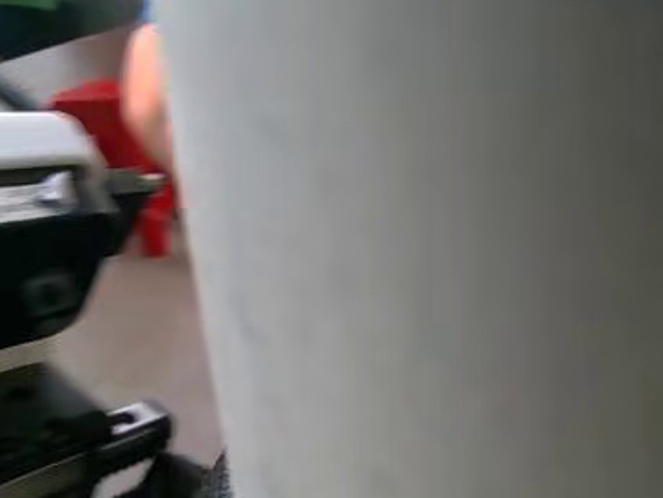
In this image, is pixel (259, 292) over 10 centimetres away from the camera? no
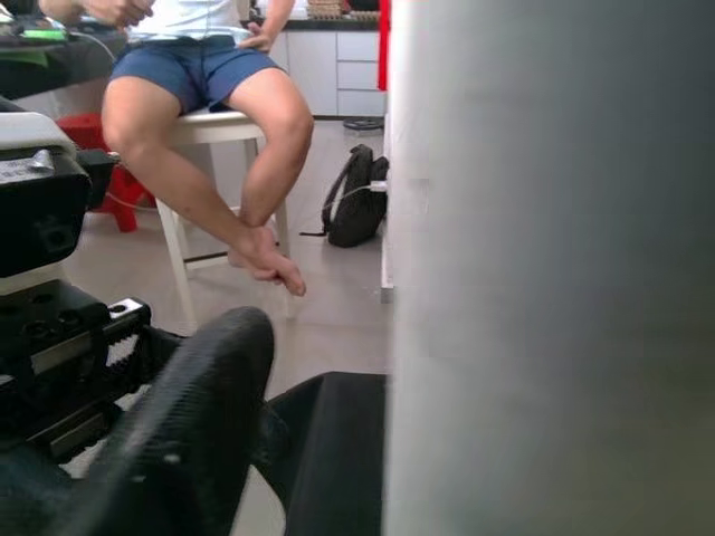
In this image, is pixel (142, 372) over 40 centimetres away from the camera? no
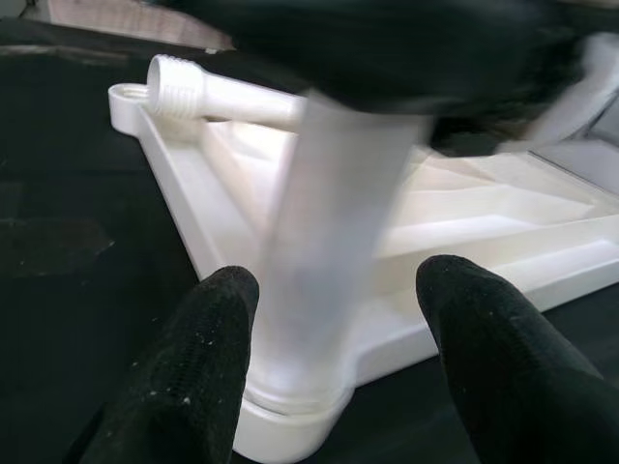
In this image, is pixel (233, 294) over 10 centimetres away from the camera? no
